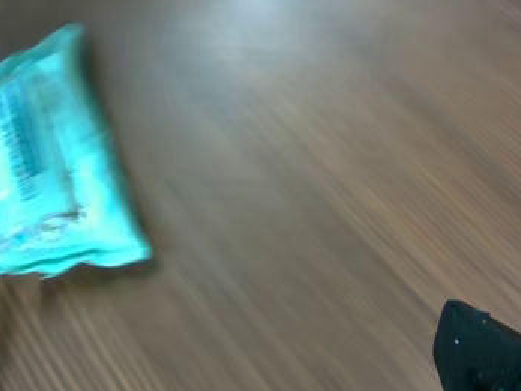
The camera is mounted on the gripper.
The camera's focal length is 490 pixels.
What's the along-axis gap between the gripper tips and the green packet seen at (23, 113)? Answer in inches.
6.3 inches
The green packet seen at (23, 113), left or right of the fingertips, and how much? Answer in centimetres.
left: 9.5 centimetres
